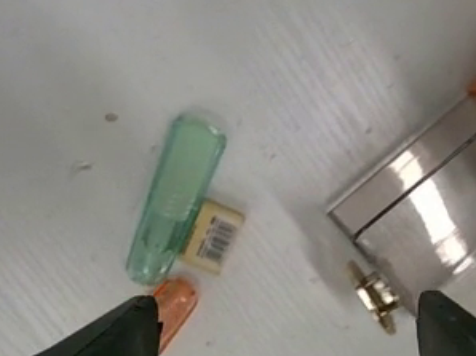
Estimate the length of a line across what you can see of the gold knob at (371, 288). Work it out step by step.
Physical span ≈ 3.3 cm
Endpoints: (353, 262), (394, 319)
Apparent span = √((394 − 353)² + (319 − 262)²) = 70 px
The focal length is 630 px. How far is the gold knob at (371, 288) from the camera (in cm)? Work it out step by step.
Depth = focal length × physical span ÷ apparent span = 630 × 3.3 ÷ 70 = 29.7 cm
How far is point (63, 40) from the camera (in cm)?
28.9
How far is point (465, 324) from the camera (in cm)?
11.6
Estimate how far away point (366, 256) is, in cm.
32.2
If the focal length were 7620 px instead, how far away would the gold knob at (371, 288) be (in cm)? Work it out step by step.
Depth = focal length × physical span ÷ apparent span = 7620 × 3.3 ÷ 70 = 359.2 cm
